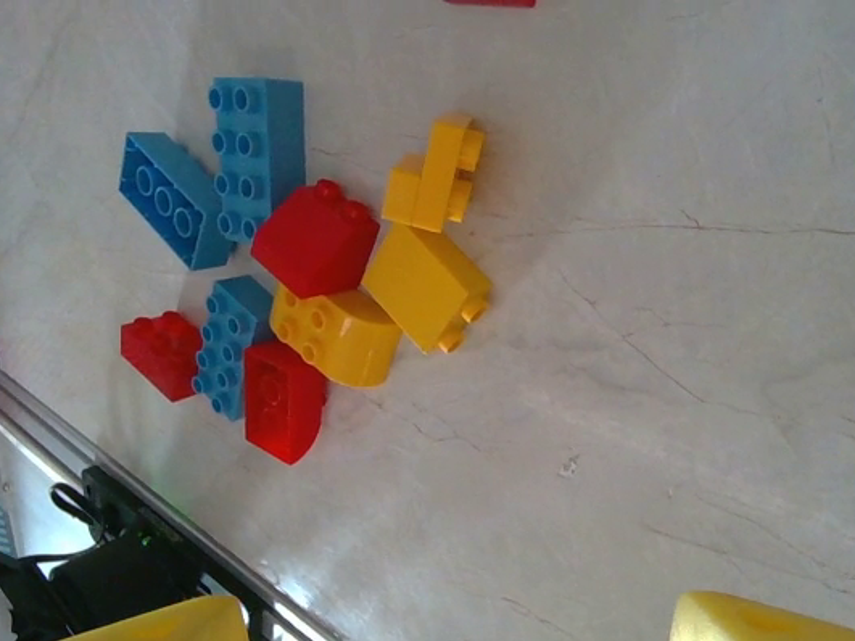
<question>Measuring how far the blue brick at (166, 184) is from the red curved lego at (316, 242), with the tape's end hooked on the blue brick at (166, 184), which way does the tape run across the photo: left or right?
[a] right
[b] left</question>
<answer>a</answer>
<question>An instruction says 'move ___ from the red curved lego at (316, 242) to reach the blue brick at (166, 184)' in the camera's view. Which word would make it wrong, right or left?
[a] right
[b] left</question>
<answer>a</answer>
